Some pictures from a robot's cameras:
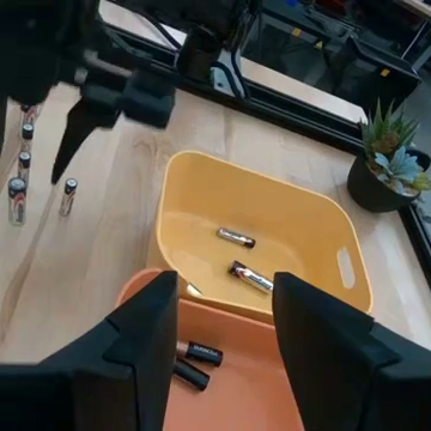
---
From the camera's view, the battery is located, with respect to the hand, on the left.
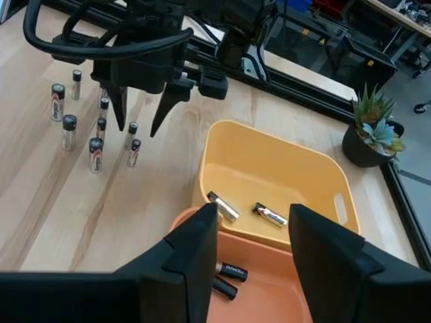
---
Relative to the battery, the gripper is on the right.
